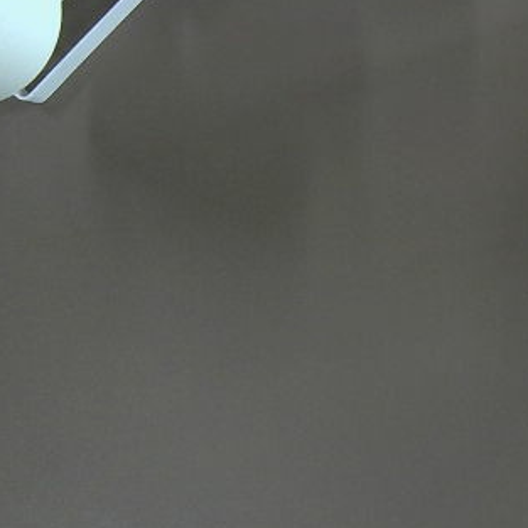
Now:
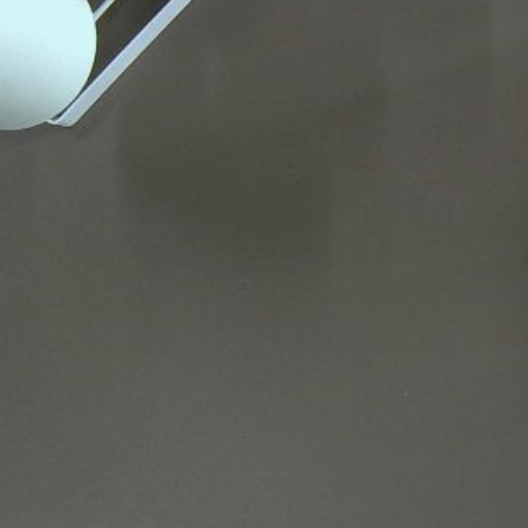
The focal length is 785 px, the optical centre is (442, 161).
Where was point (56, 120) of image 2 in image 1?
[26, 96]
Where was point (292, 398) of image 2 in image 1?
[264, 386]
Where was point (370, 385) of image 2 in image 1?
[344, 374]
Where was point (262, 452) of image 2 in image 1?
[233, 441]
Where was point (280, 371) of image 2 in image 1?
[253, 358]
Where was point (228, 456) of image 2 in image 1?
[198, 443]
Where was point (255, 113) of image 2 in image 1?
[231, 93]
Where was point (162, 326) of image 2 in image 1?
[133, 310]
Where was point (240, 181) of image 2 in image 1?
[214, 162]
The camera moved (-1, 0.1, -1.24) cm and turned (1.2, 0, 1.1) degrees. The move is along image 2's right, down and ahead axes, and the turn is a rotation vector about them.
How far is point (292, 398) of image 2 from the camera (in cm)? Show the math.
Match in image 1: (264, 386)
Lens distortion: small
Corrected for the turn = (264, 386) rotated by (-1.2, 0, -1.1) degrees = (267, 407)
Parallax in x = 267 - 292 = -25 px
Pixels from centre = 267 - 442 = -175 px
Depth = (focal length * move right - pixels from centre * move ahead) / parallax = (785 * (-1) - (-175) * (-1.24)) / (-25) = (-785 - 217) / (-25) = -1002 / (-25) = 40.1 cm
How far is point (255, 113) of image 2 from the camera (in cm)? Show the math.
Match in image 1: (231, 93)
Lens distortion: small
Corrected for the turn = (231, 93) rotated by (-1.2, 0, -1.1) degrees = (230, 114)
Parallax in x = 230 - 255 = -25 px
Pixels from centre = 230 - 442 = -212 px
Depth = (focal length * move right - pixels from centre * move ahead) / parallax = (785 * (-1) - (-212) * (-1.24)) / (-25) = (-785 - 262.88) / (-25) = -1047.88 / (-25) = 41.9 cm
